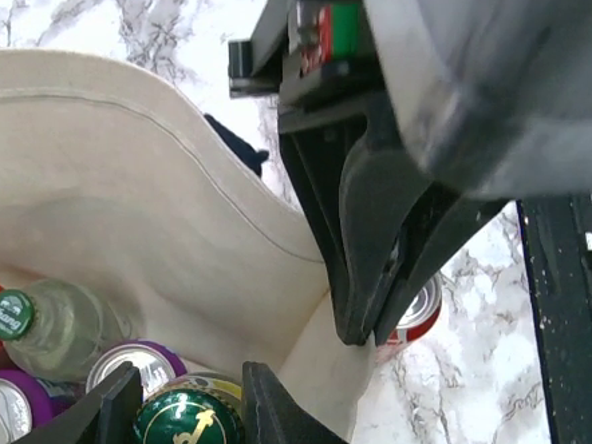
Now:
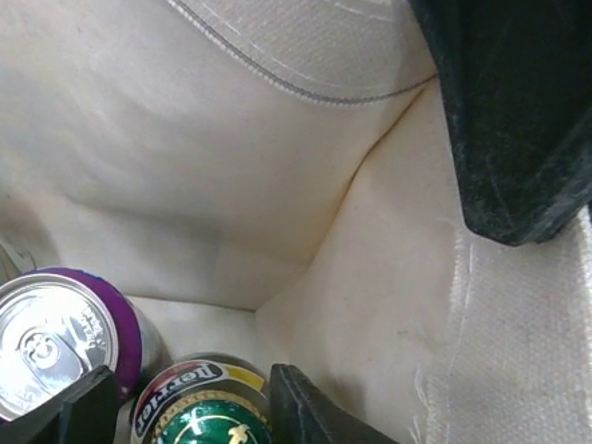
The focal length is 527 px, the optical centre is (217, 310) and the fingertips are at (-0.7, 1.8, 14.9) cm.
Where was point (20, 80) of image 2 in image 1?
[142, 217]
